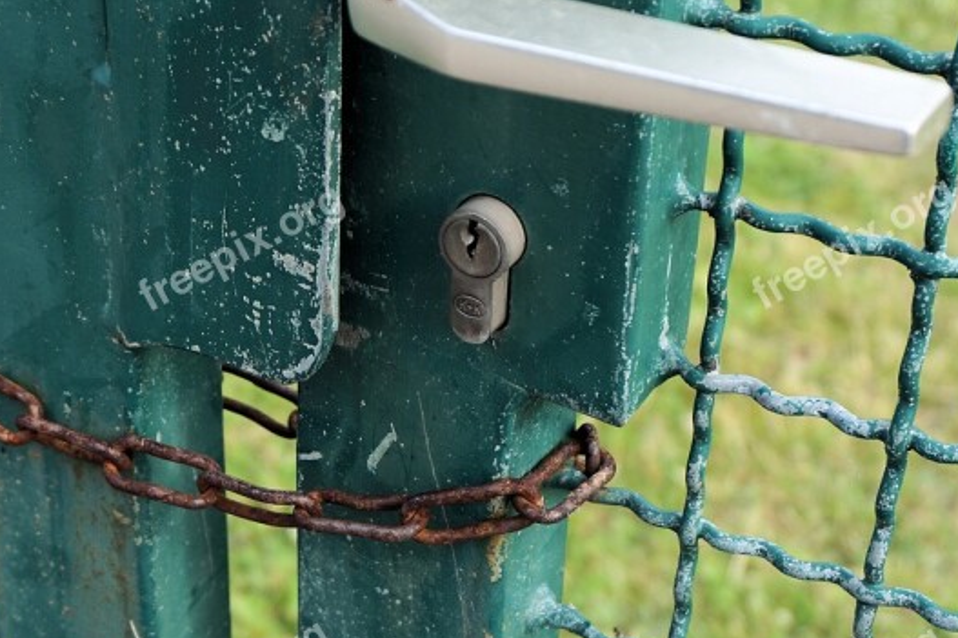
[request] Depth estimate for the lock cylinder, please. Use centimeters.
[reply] 57.0cm.
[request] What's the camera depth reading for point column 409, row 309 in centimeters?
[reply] 59.5cm.
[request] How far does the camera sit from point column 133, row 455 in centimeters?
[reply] 64.5cm.
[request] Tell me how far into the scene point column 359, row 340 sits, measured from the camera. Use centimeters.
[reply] 61.0cm.
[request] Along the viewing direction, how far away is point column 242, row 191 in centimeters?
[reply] 57.9cm.
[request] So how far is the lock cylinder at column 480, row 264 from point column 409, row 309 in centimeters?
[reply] 3.1cm.
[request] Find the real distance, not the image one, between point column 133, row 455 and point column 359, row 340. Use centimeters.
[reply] 7.1cm.
